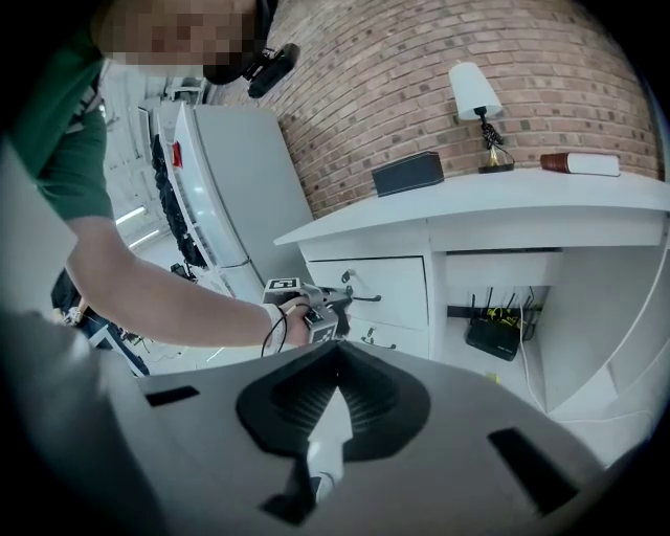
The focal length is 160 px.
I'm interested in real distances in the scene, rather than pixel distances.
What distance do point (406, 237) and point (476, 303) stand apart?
762 mm

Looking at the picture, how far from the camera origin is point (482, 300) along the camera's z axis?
61.8cm

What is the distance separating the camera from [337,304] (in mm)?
320

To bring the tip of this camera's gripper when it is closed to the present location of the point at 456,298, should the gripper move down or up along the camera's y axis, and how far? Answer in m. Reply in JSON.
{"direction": "down", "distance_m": 0.126}

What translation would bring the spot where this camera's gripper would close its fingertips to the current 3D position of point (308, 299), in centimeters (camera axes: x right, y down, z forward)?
(-4.0, 0.8, 16.1)

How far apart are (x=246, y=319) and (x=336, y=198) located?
0.874 metres

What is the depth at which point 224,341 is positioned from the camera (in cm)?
17.1

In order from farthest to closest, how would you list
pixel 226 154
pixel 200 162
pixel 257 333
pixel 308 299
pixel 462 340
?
pixel 462 340 > pixel 226 154 > pixel 200 162 > pixel 308 299 > pixel 257 333

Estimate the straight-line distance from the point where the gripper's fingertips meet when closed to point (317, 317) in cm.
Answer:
15.5

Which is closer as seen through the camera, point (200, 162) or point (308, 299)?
point (308, 299)

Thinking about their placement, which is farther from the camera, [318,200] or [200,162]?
[318,200]

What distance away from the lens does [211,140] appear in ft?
1.627

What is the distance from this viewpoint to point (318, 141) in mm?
776

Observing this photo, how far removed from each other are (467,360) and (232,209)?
1284mm

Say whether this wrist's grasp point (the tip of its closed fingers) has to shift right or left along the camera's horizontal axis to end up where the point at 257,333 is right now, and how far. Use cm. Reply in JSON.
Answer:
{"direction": "left", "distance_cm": 10.2}

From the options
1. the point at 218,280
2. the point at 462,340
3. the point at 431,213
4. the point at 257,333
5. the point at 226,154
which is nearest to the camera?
the point at 431,213

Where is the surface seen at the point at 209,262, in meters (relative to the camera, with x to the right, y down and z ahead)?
(-0.872, -0.016, 0.935)

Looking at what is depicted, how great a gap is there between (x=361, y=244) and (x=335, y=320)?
15.2 cm

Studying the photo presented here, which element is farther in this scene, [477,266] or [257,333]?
[477,266]

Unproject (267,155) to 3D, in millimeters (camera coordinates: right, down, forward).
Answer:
(-372, -599, 730)

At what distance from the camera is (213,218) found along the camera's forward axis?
604 millimetres

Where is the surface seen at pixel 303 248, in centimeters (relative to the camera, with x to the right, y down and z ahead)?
(-9.0, -4.5, 43.6)

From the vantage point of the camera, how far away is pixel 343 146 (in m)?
0.720

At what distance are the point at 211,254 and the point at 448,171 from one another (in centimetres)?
145.0

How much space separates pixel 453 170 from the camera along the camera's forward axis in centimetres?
51.1

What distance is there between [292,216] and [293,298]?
0.714 m

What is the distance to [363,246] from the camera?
12.04 inches
